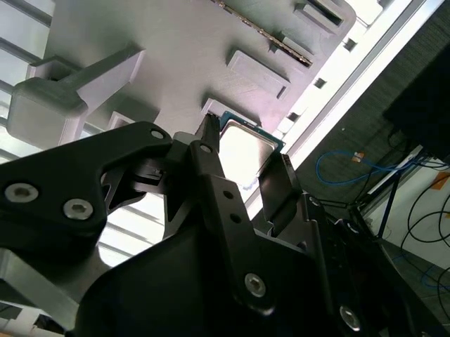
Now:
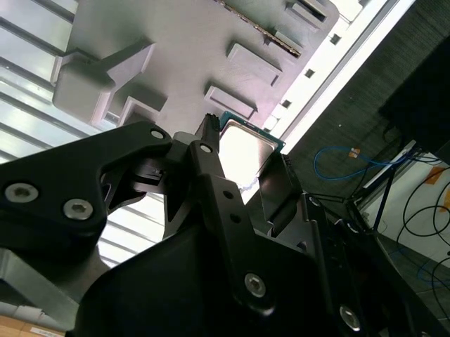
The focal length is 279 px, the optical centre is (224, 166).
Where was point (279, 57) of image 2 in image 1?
[286, 66]
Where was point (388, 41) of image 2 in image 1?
hidden
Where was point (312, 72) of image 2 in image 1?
[323, 82]
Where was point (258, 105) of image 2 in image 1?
[262, 119]
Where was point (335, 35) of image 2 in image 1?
[349, 40]
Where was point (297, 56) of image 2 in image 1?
[308, 65]
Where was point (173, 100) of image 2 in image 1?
[166, 112]
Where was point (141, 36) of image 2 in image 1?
[129, 42]
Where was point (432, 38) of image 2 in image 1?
[439, 39]
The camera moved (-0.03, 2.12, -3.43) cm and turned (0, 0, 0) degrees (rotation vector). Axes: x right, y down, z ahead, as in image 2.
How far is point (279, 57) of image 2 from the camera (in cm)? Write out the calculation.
In image 1: (286, 66)
Lens distortion: small
Without the rotation = (286, 66) rotated by (0, 0, 0) degrees = (286, 66)
Parallax in y = 66 − 57 = 9 px, too small to triangulate
Estimated depth ≈ 28.2 cm
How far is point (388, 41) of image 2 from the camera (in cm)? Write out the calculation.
In image 1: hidden, so can't triangulate
Estimated depth ≈ 105.1 cm
